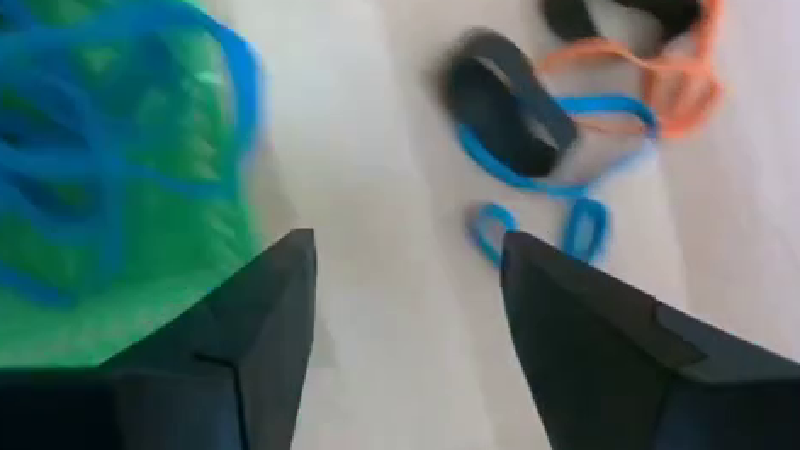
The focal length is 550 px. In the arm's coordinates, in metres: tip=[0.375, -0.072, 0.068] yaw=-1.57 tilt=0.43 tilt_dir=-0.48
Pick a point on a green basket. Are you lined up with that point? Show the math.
Green basket: pixel (192, 243)
Going straight down, the gripper lands at: (344, 219)
Offset right in the picture: about -0.048 m
Offset up in the picture: about -0.006 m
Picture right, in the arm's axes = (cos(yaw), sin(yaw)) = (cos(-1.57), sin(-1.57)) = (0.001, -1.000)
Picture up, in the arm's axes = (-sin(yaw), cos(yaw)) = (1.000, 0.001)
Move = offset right * picture right + offset up * picture up = -0.048 * (0.001, -1.000) + (-0.006) * (1.000, 0.001) = (-0.006, 0.048) m
Target = tip + move = (0.375, -0.072) + (-0.006, 0.048) = (0.369, -0.024) m
Distance to move = sqrt((-0.006)^2 + 0.048^2) = 0.048 m
Lined up (within 0.02 m)? 0.048 >= 0.02, so no
